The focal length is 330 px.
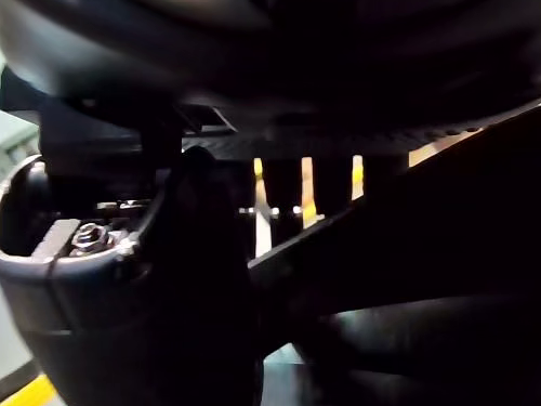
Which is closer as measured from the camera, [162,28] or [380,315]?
[162,28]

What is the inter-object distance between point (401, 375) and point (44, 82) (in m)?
0.112

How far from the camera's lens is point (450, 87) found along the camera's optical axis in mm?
61

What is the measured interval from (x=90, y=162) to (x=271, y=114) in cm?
3.9

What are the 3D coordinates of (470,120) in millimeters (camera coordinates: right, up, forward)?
(41, 17, 67)

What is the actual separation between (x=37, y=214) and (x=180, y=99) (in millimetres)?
44

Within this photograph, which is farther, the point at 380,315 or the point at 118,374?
the point at 380,315

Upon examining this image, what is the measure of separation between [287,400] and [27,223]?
0.299ft

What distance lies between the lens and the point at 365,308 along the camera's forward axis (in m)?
0.096

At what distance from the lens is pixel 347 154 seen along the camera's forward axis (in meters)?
0.083

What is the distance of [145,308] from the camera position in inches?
2.40

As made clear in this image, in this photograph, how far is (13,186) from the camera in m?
0.074

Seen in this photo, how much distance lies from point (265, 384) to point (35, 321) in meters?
0.072

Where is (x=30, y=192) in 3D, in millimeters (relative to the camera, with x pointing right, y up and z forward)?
(-54, 2, 74)

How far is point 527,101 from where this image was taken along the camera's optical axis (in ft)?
0.216

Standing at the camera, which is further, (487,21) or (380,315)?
(380,315)

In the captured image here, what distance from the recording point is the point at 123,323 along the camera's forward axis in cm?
6.1

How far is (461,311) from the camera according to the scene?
0.086m

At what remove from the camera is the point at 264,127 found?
0.070 meters

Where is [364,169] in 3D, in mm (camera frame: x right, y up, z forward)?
(28, 10, 97)

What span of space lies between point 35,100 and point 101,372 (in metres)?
0.060
